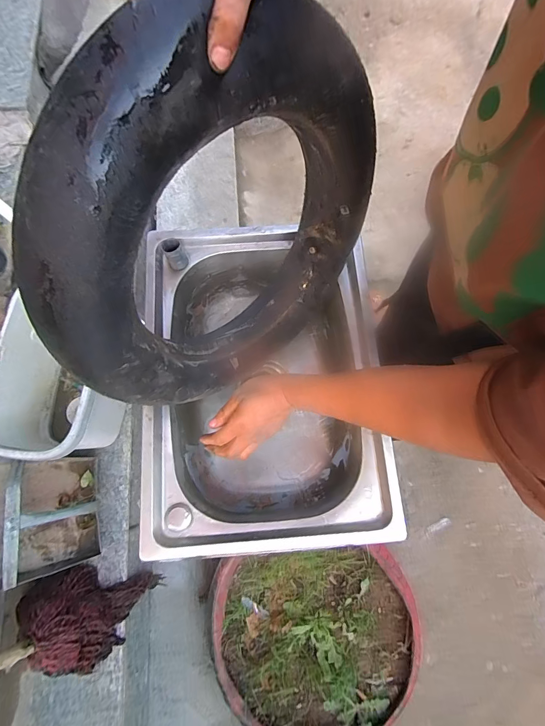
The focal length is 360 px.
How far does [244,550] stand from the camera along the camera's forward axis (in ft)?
1.63

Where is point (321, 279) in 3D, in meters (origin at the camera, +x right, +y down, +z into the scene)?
(0.078, -0.132, 0.572)

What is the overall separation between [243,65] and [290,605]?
113.9cm

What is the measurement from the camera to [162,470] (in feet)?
1.74

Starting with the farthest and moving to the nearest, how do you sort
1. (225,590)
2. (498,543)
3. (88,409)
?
(498,543) > (225,590) > (88,409)

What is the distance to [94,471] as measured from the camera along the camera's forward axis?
957 mm

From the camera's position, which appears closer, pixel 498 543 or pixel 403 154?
pixel 498 543

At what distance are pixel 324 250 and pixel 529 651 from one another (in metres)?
1.30

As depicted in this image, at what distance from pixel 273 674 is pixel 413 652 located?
36.9 cm

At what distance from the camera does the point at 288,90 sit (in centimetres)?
31.4

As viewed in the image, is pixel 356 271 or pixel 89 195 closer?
pixel 89 195

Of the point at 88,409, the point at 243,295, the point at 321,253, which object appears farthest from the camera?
the point at 88,409

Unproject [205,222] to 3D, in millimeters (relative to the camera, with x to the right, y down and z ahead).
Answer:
(-248, -523, 1346)

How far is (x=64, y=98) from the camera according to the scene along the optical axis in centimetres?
23.9

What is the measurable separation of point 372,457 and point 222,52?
0.52 metres

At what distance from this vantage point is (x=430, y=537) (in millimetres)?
1142

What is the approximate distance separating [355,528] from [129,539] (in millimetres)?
694

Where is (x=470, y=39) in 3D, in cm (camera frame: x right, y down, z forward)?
(96.6, -158.1, 176.7)

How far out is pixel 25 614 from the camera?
80.1cm

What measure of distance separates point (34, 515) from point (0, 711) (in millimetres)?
453

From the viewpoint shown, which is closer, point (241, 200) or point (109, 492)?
point (109, 492)

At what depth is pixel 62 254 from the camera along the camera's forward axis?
0.27 meters

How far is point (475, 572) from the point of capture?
1137 mm
